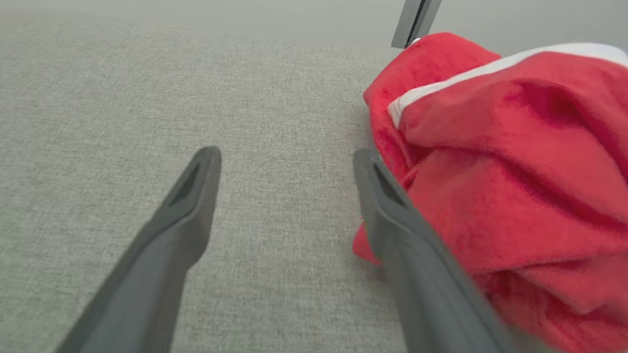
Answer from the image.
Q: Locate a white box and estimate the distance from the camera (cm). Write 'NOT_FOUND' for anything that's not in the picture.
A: NOT_FOUND
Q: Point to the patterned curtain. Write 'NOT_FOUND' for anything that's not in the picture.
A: NOT_FOUND
